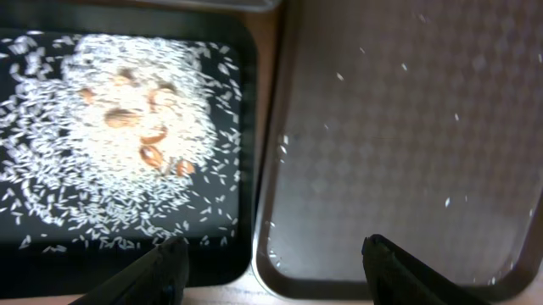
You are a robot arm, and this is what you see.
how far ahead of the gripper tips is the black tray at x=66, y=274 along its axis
~72 millimeters.
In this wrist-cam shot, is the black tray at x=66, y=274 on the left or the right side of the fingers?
Left.
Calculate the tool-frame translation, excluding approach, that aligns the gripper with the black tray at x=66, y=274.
Left by 155 millimeters and down by 100 millimeters.
